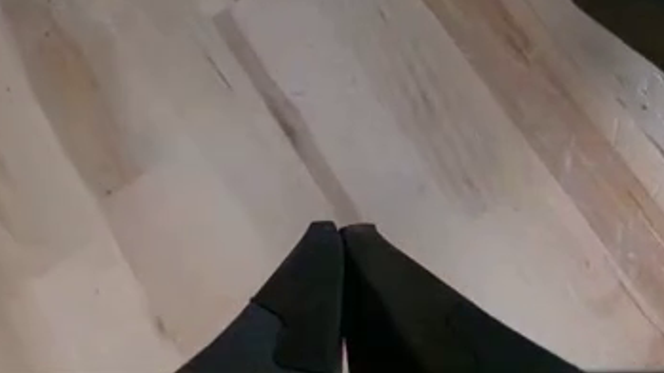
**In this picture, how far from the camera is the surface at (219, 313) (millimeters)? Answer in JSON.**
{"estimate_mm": 271}

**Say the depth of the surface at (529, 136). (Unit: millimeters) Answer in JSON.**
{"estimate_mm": 278}

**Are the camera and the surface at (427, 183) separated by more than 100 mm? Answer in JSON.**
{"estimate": true}

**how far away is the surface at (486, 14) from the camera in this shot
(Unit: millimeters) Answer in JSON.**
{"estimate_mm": 283}

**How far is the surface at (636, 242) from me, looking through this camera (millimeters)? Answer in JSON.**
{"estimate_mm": 272}

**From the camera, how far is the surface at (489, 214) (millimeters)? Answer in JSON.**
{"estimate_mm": 274}

